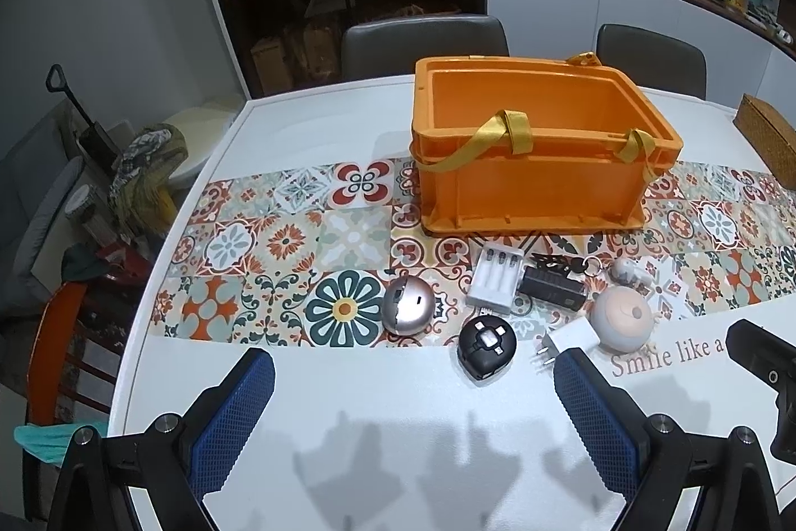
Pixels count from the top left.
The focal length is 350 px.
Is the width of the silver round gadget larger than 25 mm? Yes.
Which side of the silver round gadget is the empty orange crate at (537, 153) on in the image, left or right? Right.
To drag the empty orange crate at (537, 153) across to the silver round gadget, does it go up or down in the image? Down.
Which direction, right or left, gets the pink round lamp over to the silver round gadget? Left.
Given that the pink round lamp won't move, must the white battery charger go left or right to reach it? Right.
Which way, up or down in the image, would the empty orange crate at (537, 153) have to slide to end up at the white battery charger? Down.
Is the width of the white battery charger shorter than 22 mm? No.
